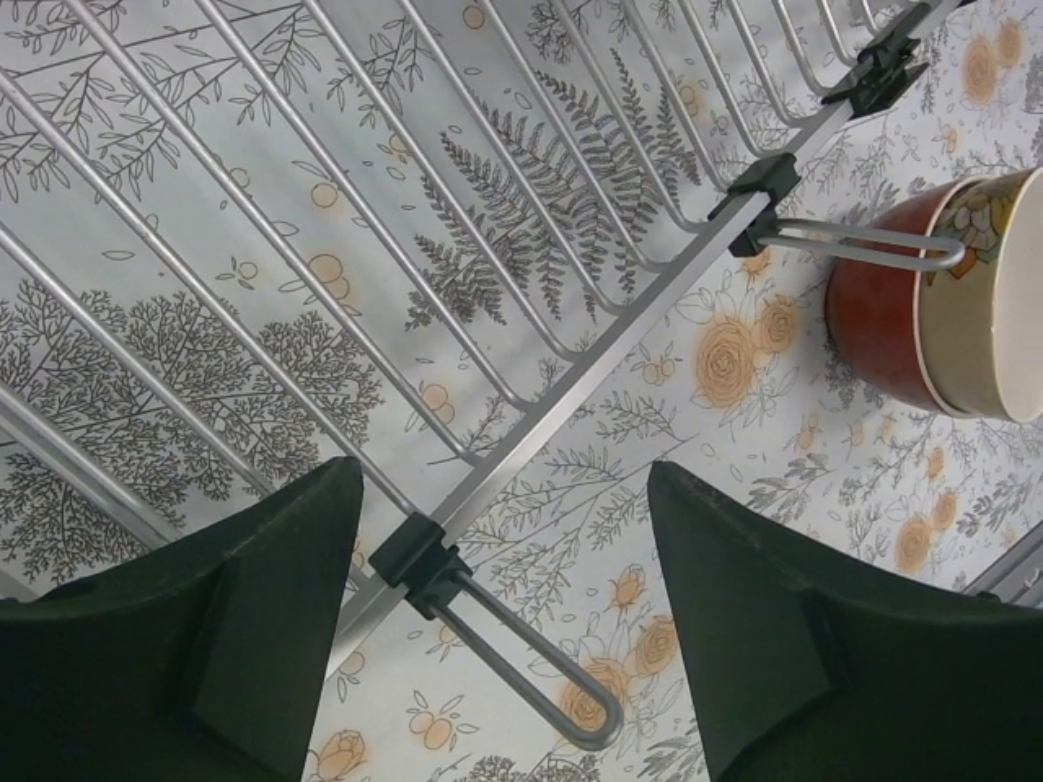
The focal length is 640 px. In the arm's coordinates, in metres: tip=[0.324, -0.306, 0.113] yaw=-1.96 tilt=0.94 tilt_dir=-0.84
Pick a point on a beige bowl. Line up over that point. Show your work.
Beige bowl: at (983, 305)
Spot straight below the gripper: (372, 433)
Gap right in the image ~ 0.221 m
Gap up in the image ~ 0.049 m
Image right, in the arm's axes = (cos(yaw), sin(yaw)) = (cos(-1.96), sin(-1.96)) = (-0.379, -0.925)
Image up, in the arm's axes = (-sin(yaw), cos(yaw)) = (0.925, -0.379)
Move = gap right * image right + gap up * image up = 0.221 * (-0.379, -0.925) + 0.049 * (0.925, -0.379) = (-0.038, -0.223) m
Goal = tip + move = (0.324, -0.306) + (-0.038, -0.223) = (0.286, -0.529) m
Length of the move = sqrt((-0.038)**2 + (-0.223)**2) = 0.226 m
Already lined up (within 0.02 m)? 0.226 >= 0.02, so no
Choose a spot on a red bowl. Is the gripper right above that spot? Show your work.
Red bowl: at (871, 300)
Spot straight below the gripper: (372, 433)
Gap right in the image ~ 0.229 m
Gap up in the image ~ 0.055 m
Image right, in the arm's axes = (cos(yaw), sin(yaw)) = (cos(-1.96), sin(-1.96)) = (-0.379, -0.925)
Image up, in the arm's axes = (-sin(yaw), cos(yaw)) = (0.925, -0.379)
Move = gap right * image right + gap up * image up = 0.229 * (-0.379, -0.925) + 0.055 * (0.925, -0.379) = (-0.036, -0.233) m
Goal = tip + move = (0.324, -0.306) + (-0.036, -0.233) = (0.288, -0.539) m
Length of the move = sqrt((-0.036)**2 + (-0.233)**2) = 0.236 m
Lined up (within 0.02 m)? 0.236 >= 0.02, so no
